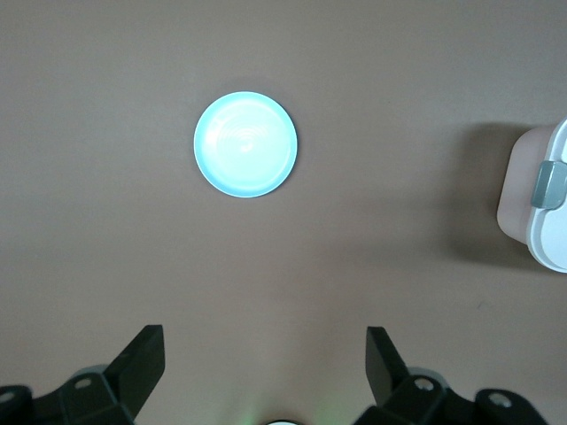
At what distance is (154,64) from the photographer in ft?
2.00

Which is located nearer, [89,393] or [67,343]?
[89,393]

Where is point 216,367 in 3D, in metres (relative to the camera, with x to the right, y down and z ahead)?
(-0.144, 0.312, 0.707)

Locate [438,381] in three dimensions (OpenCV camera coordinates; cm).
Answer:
(4.8, 5.2, 10.7)

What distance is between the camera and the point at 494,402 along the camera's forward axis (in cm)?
9.4

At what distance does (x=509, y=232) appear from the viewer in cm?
58.1

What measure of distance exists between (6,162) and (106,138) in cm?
20.8

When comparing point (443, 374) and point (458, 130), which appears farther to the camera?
point (443, 374)

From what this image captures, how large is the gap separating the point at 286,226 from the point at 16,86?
0.56 m

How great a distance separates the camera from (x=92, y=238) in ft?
2.21

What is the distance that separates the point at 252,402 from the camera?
71.6cm

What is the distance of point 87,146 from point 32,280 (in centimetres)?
30.4

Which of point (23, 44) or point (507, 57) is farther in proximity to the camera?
point (23, 44)

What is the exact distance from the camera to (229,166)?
2.056ft

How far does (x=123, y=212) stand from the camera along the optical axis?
0.66 meters

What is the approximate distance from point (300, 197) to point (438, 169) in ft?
0.83

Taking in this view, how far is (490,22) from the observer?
0.57 metres
